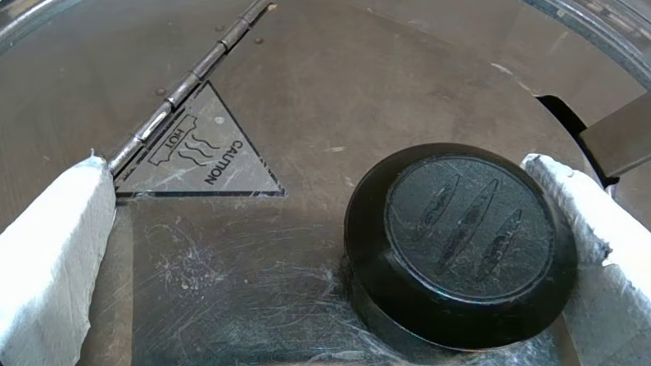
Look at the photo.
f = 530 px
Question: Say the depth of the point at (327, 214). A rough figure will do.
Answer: About 5 inches

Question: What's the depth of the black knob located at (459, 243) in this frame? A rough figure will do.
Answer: About 4 inches

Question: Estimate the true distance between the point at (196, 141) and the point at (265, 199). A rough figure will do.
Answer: About 1 inch

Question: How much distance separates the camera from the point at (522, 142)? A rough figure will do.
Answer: About 5 inches

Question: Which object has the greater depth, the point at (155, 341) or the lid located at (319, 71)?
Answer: The lid located at (319, 71)

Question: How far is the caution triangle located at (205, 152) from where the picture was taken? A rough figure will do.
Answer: About 5 inches

